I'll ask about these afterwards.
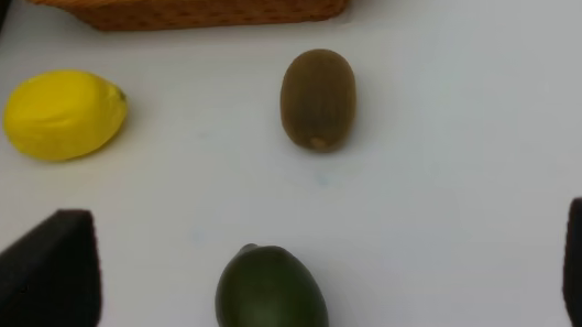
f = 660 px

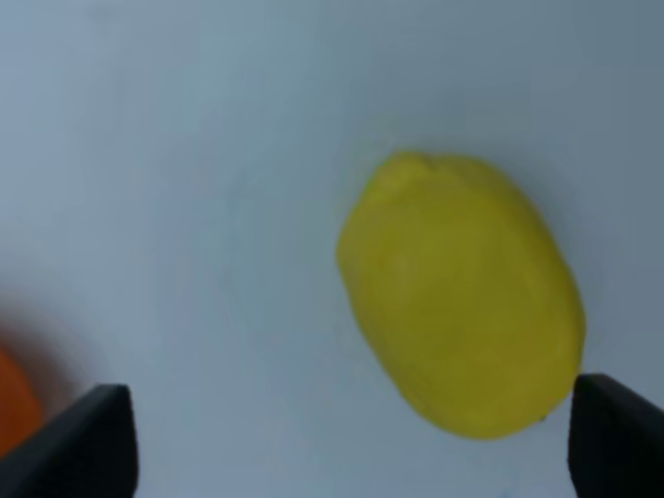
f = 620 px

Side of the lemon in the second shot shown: right.
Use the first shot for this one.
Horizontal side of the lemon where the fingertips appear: right
